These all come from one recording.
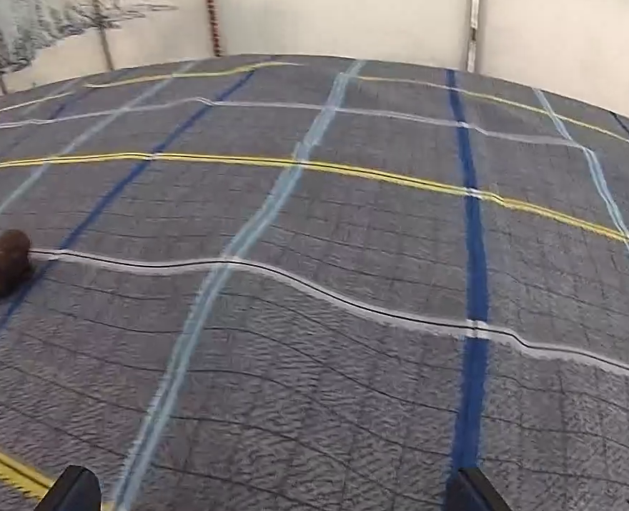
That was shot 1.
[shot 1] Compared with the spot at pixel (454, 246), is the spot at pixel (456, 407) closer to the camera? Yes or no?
yes
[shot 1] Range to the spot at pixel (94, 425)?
It's about 0.130 m away.
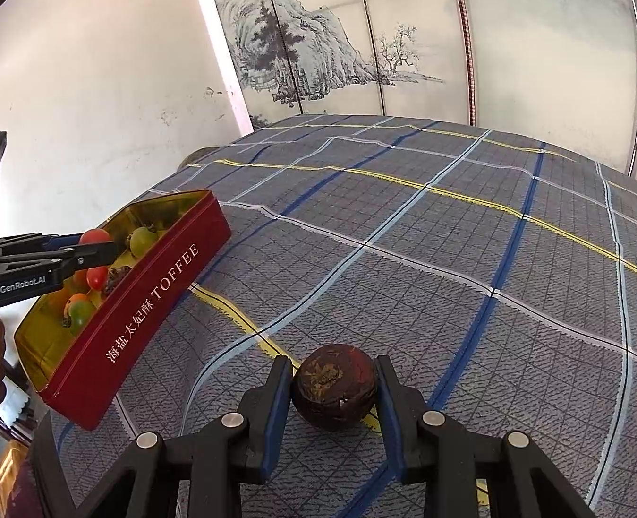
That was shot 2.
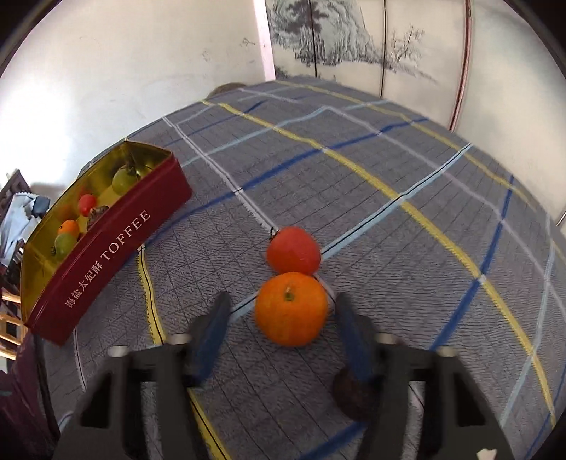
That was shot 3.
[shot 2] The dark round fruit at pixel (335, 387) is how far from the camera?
Somewhere near 0.095 m.
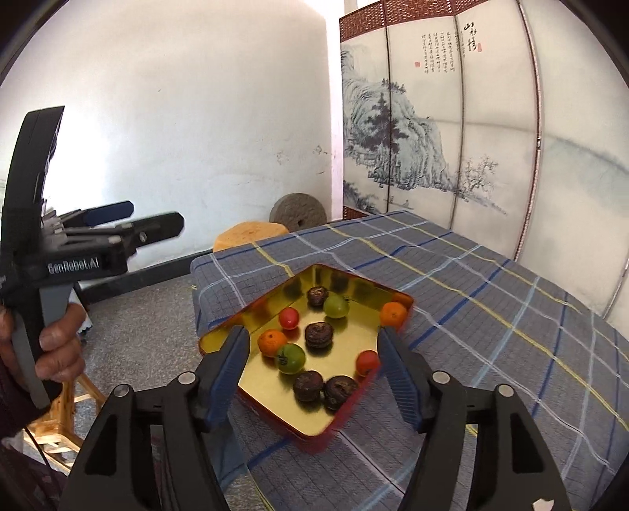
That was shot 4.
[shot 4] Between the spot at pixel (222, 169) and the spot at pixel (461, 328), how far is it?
Close to 1.630 m.
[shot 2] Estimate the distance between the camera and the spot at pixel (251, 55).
It's roughly 1.332 m from the lens.
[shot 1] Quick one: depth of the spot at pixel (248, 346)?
Depth: 0.155 m.
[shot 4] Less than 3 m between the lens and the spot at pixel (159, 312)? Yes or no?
yes
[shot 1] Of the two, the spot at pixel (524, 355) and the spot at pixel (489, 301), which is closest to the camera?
The spot at pixel (524, 355), by the look of it.
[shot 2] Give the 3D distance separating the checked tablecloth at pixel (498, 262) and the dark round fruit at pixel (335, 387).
It's about 0.154 m.
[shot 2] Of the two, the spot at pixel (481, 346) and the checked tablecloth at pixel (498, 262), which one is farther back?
The checked tablecloth at pixel (498, 262), I'd say.
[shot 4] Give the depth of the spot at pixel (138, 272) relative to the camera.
The spot at pixel (138, 272) sits about 1.449 m away.
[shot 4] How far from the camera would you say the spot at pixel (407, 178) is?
It's roughly 1.321 m from the lens.
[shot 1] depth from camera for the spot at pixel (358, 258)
0.195 m.
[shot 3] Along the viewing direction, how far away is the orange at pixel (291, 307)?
0.100 m.
